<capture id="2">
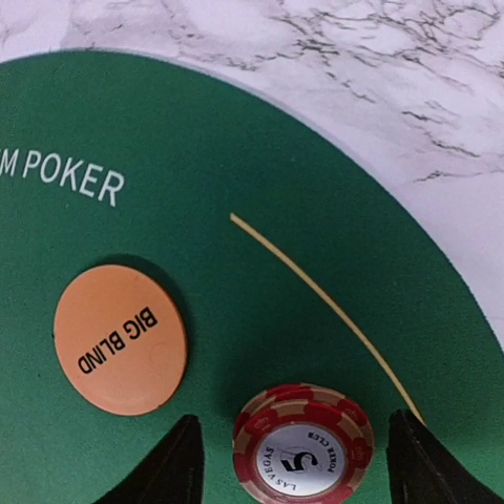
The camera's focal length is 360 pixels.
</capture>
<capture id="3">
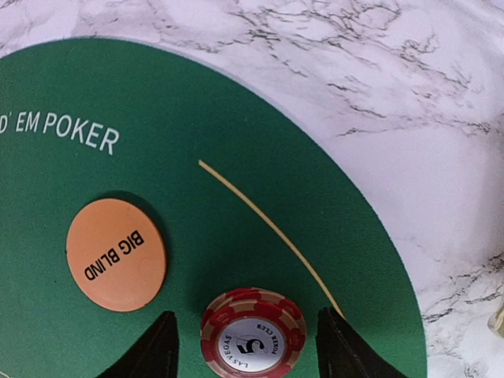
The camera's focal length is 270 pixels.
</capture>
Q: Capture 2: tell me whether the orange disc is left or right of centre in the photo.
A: left
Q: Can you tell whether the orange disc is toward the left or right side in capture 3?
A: left
